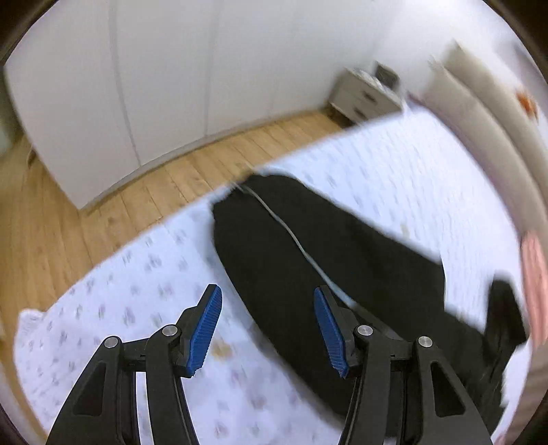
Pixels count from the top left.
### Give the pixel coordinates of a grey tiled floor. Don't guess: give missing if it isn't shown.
missing

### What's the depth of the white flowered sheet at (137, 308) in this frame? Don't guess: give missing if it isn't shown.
The estimated depth of the white flowered sheet at (137, 308) from the camera is 0.190 meters.

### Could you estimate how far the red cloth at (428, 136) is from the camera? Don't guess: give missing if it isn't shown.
missing

